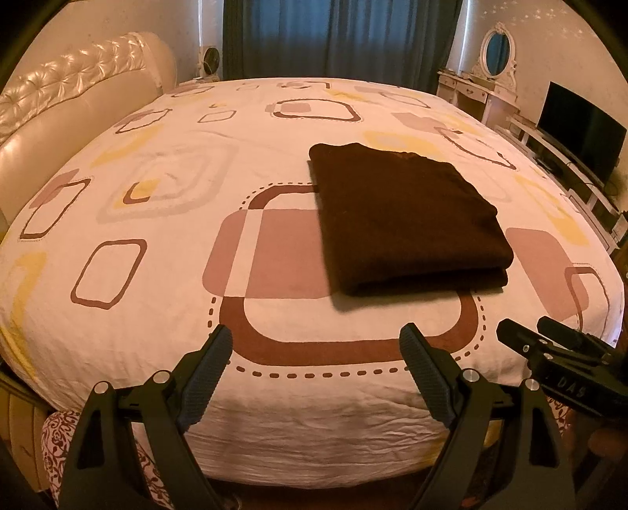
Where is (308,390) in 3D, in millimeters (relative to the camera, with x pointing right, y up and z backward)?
(-5, -87, -147)

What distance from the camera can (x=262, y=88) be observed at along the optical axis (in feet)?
2.840

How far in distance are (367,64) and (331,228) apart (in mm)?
2984

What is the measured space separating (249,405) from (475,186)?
0.478 metres

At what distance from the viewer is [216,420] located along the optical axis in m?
0.130

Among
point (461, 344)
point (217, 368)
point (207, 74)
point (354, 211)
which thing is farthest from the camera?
point (207, 74)

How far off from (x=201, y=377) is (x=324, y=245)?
177 mm

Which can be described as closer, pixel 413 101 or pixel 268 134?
pixel 268 134

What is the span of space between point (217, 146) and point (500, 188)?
22.80 inches

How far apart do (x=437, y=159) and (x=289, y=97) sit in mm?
590

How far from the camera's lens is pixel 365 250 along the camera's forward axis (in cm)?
18.7

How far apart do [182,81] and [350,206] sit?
2073mm

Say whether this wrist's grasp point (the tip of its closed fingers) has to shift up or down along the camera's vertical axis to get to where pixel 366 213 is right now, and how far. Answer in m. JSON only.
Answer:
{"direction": "up", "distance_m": 0.081}

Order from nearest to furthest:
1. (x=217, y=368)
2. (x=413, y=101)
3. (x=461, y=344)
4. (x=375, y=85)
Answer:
(x=217, y=368)
(x=461, y=344)
(x=413, y=101)
(x=375, y=85)

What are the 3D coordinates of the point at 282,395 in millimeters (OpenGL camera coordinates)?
(-22, -89, -144)

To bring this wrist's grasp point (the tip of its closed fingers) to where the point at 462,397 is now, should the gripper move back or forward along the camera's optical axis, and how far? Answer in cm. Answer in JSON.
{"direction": "back", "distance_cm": 6.8}

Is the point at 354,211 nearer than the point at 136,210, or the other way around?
the point at 354,211

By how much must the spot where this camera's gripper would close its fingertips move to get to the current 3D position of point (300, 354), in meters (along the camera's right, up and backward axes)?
(-0.011, -0.030, -0.034)

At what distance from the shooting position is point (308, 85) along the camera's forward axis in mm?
921

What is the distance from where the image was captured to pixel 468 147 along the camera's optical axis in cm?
50.5

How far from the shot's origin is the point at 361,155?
30.6 centimetres

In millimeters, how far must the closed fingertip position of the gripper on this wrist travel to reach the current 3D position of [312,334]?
48

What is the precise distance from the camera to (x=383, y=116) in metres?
0.592

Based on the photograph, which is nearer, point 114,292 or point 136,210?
point 114,292

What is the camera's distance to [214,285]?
0.199 metres

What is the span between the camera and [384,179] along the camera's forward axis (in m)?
0.262

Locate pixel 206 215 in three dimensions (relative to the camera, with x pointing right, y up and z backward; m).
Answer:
(-0.131, 0.058, -0.262)
